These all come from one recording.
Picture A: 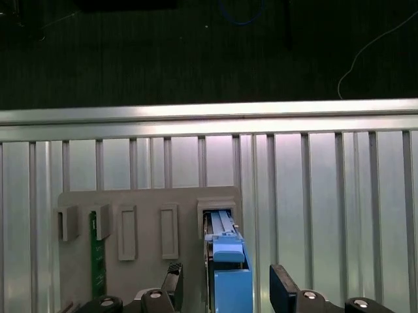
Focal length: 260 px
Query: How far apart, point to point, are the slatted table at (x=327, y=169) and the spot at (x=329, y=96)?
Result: 90.8 centimetres
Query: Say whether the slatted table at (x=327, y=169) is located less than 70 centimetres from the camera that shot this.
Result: yes
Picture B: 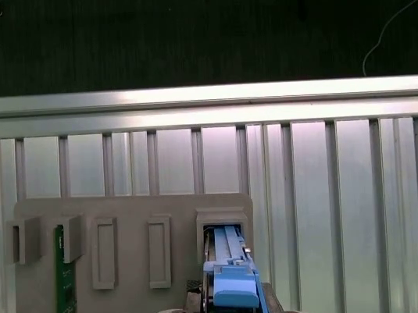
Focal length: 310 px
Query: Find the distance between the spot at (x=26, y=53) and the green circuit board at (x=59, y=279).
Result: 107.4 centimetres
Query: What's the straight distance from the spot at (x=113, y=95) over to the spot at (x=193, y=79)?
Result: 80.7 centimetres
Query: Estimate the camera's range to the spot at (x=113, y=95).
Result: 27.2 centimetres
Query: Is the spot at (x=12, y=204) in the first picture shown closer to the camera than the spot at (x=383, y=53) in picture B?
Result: yes
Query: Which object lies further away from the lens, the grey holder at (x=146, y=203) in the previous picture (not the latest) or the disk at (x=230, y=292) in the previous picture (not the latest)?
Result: the grey holder
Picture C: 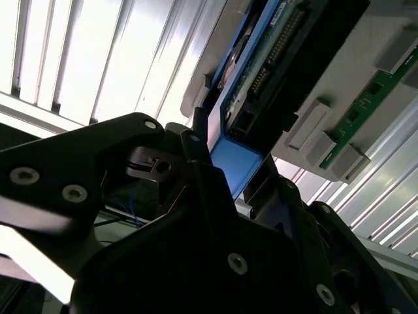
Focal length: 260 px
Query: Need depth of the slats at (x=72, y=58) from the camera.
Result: 24.5 centimetres
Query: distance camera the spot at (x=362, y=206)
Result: 33.5 centimetres
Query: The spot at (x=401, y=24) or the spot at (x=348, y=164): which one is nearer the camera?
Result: the spot at (x=401, y=24)
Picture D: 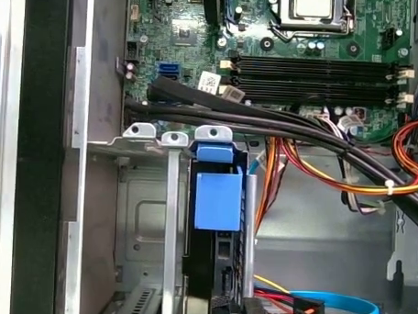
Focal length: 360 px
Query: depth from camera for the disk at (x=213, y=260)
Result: 17.1 centimetres
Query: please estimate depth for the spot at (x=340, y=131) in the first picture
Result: 30.0 centimetres
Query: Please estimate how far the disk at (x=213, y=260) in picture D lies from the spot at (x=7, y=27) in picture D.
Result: 29.8 centimetres
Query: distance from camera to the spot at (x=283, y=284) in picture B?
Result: 27.3 centimetres
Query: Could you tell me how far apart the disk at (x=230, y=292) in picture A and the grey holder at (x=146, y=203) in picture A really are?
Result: 17.1 centimetres
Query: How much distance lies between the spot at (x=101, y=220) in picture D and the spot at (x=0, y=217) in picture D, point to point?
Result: 12.3 centimetres
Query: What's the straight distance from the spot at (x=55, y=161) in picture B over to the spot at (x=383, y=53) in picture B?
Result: 114.2 centimetres
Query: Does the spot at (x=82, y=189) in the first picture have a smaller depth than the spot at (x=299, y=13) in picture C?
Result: no
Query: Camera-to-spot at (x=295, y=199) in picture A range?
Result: 29.8 centimetres
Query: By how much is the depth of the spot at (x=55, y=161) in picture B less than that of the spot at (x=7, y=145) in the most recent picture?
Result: 5.7 centimetres
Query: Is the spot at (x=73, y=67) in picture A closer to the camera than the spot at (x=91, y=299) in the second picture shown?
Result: no
